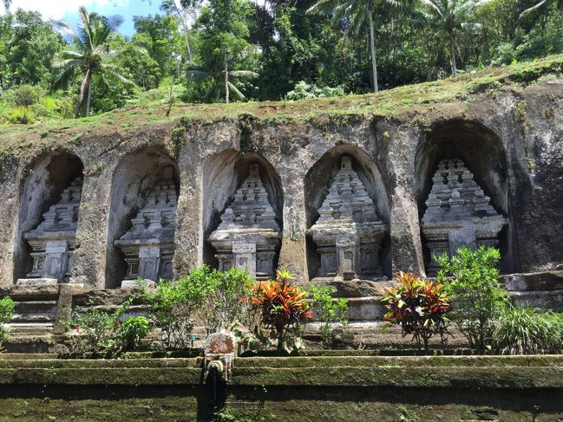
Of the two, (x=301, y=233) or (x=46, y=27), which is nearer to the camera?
(x=301, y=233)

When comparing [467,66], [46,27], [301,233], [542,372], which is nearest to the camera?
[542,372]

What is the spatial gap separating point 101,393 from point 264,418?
7.70 feet

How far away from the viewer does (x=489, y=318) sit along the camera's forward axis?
802 centimetres

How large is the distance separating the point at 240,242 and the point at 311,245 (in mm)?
2022

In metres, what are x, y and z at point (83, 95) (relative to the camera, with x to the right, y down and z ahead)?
(-9.99, -5.83, 26.62)

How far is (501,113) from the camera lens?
1366cm

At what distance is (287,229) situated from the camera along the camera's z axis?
1427 cm

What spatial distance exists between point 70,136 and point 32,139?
1.46m

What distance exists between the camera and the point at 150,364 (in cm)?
728

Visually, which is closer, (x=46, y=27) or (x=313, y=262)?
(x=313, y=262)

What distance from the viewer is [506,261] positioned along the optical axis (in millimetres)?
13528

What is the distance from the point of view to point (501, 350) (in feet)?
24.8

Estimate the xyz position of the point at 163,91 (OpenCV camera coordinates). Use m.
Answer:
(-6.94, -7.04, 30.99)

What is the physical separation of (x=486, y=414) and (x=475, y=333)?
2.13 meters

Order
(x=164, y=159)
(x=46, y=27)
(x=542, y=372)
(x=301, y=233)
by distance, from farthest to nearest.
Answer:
(x=46, y=27) → (x=164, y=159) → (x=301, y=233) → (x=542, y=372)

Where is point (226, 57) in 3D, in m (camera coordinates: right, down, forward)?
(-2.95, -8.28, 28.42)

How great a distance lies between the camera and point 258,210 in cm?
1587

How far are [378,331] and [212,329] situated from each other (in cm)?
389

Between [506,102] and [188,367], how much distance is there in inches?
427

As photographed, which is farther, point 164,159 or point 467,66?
point 467,66

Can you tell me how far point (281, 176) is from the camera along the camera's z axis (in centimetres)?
1494

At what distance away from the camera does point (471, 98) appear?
46.8 ft
